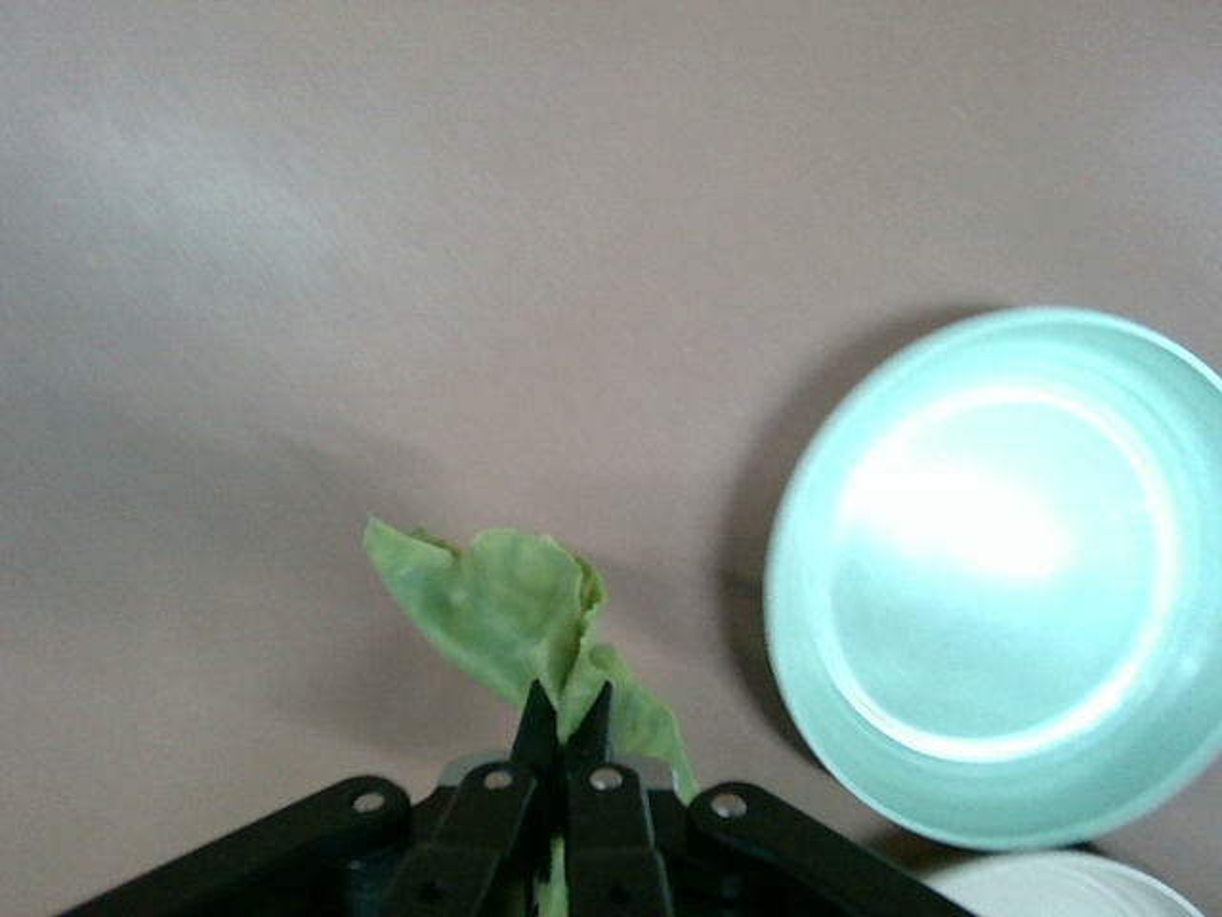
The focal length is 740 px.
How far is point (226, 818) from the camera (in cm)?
27.4
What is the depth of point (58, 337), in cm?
25.0
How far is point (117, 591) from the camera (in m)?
0.261
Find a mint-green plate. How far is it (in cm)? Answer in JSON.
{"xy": [1003, 574], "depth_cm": 28.4}
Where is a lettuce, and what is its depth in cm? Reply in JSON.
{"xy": [516, 623], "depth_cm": 15.1}
